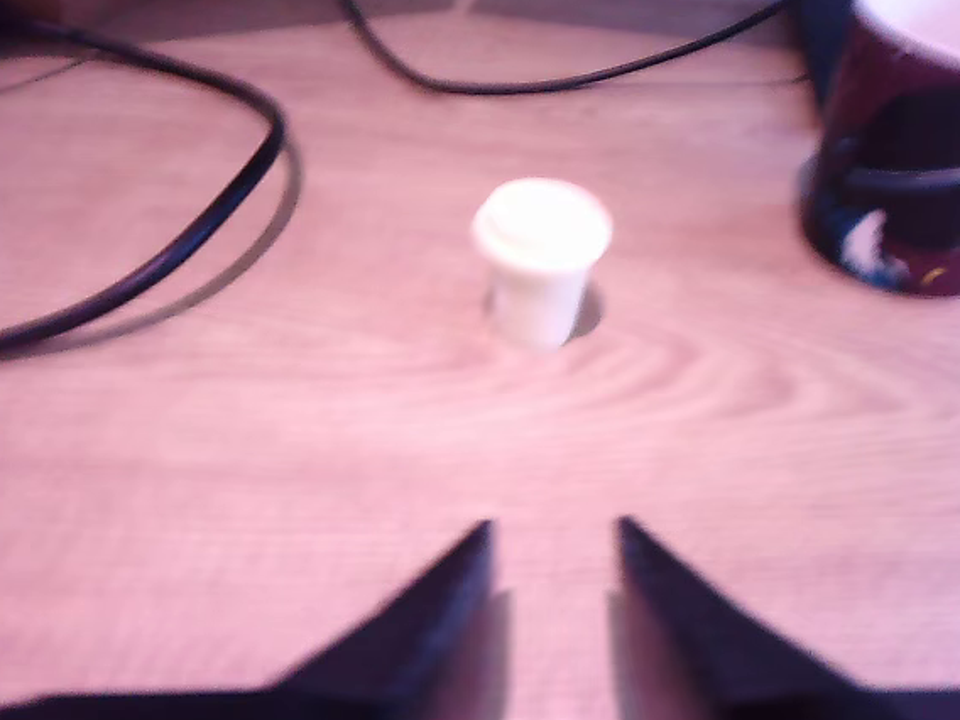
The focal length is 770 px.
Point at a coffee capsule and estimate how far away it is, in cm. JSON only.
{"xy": [541, 261], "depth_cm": 20.3}
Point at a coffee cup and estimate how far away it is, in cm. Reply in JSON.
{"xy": [935, 129], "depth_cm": 22.2}
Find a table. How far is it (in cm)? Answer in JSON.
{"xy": [786, 469], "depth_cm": 20.5}
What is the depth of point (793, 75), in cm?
38.9
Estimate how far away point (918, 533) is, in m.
0.193
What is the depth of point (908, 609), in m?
0.177
